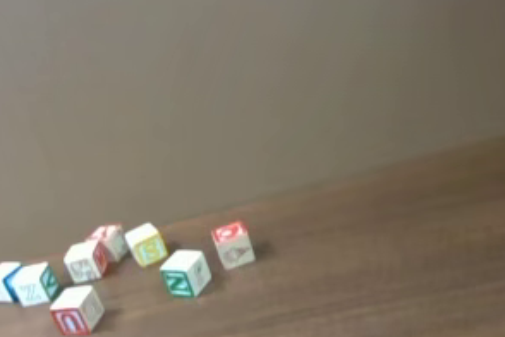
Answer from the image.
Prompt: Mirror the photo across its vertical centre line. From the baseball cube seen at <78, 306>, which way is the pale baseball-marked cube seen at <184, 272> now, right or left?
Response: Left

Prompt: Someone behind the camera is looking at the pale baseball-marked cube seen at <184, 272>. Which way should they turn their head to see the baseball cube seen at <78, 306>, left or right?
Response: Left

